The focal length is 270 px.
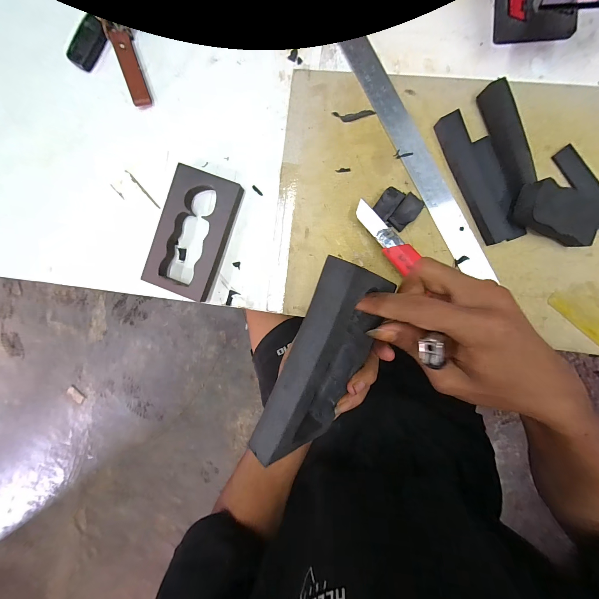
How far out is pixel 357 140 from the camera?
0.31 meters

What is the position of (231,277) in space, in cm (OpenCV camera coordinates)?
(-8.3, -2.8, 33.5)

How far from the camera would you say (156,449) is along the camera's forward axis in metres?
1.13

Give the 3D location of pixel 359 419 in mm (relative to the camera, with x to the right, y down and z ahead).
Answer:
(86, 172, 390)

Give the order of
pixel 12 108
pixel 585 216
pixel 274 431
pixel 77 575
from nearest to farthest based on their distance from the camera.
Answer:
pixel 274 431, pixel 585 216, pixel 12 108, pixel 77 575

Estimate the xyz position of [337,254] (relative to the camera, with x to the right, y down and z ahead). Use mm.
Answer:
(44, -53, 319)

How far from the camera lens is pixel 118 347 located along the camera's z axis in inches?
43.00

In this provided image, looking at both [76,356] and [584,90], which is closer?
[584,90]

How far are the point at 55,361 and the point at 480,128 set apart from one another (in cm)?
153.0

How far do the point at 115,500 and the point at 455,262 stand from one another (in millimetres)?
1578

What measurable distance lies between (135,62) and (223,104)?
4.45 inches

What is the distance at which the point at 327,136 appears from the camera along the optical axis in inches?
12.23

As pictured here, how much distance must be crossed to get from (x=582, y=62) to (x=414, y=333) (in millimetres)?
370

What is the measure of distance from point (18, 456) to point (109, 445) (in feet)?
1.64

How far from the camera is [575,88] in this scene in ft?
0.96

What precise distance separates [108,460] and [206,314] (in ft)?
2.54

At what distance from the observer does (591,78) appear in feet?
0.96

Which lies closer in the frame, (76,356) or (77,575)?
(76,356)

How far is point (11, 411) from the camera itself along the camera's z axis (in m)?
1.20

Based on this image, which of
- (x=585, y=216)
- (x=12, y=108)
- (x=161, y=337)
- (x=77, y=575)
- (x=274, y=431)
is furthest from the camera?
(x=77, y=575)

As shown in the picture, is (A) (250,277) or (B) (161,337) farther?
(B) (161,337)

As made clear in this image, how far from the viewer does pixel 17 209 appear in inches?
14.45

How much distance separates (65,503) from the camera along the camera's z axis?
3.982ft
